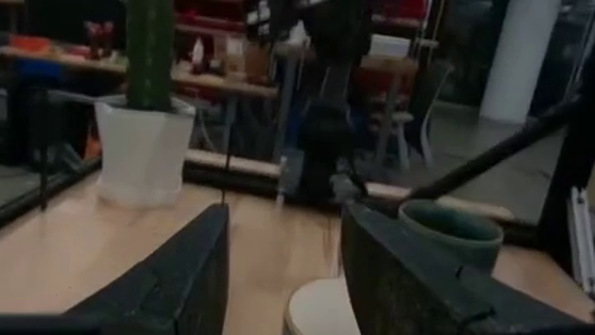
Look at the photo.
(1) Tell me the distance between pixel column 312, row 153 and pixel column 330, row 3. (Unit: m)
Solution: 0.29 m
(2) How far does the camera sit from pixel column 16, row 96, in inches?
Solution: 106 in
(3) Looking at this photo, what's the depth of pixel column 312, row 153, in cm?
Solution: 76 cm
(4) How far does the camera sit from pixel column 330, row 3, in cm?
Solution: 52 cm
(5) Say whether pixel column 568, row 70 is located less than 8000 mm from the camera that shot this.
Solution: yes
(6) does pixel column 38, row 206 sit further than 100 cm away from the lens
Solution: no
